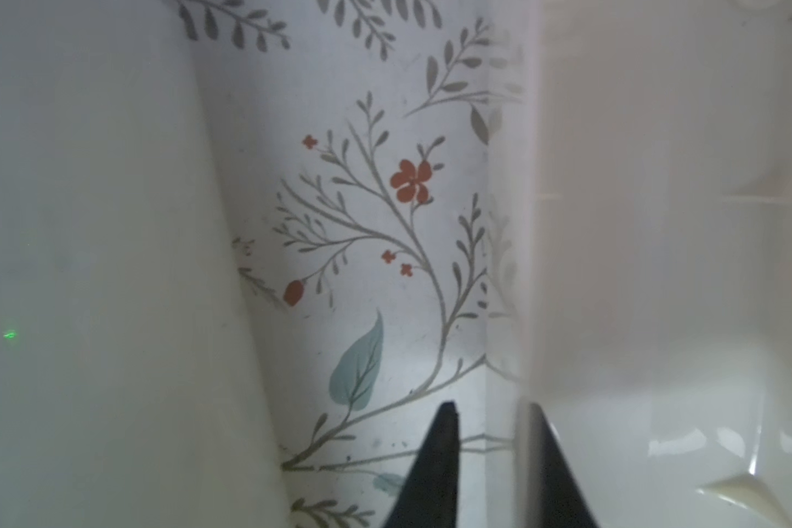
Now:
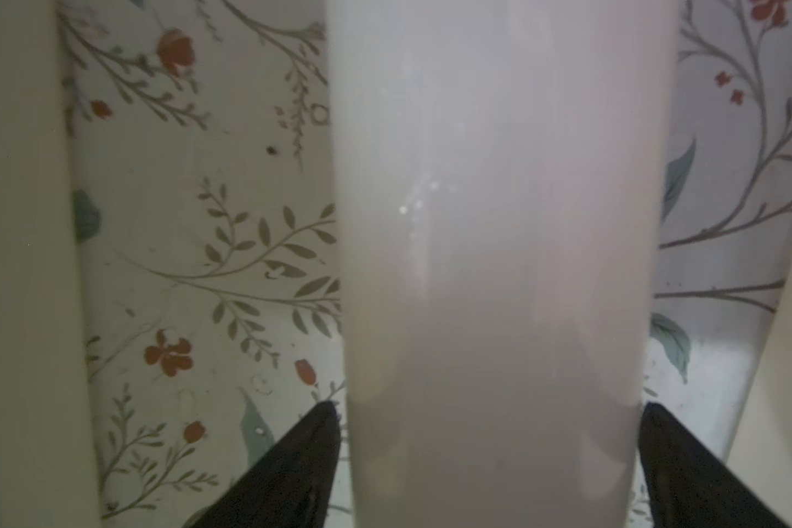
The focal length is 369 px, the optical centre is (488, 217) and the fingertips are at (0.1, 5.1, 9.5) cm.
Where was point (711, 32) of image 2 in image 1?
[366, 219]
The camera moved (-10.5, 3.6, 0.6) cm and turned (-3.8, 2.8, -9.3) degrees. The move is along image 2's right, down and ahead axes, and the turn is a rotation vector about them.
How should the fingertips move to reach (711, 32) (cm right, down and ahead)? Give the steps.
In image 1: (366, 219)
Lens distortion: small
Corrected for the turn = (366, 219) rotated by (3.8, -2.8, 9.3) degrees = (349, 173)
Parallax in x = 349 - 711 = -362 px
Pixels from centre = 349 - 488 = -139 px
Depth = (focal length × move right - pixels from centre × move ahead) / parallax = (369 × (-10.5) - (-139) × 0.6) / (-362) = (-3874.5 - (-83.4)) / (-362) = -3791.1 / (-362) = 10.5 cm
Right of the camera ≈ 6.3 cm
Down from the camera ≈ -4.9 cm
From the fingertips = (right, down, depth) - fingertips = (6.3, -4.9, 10.5) - (0.1, 5.1, 9.5) = (6.2, -10.0, 1.0) cm
Is that point where the fingertips would close? no
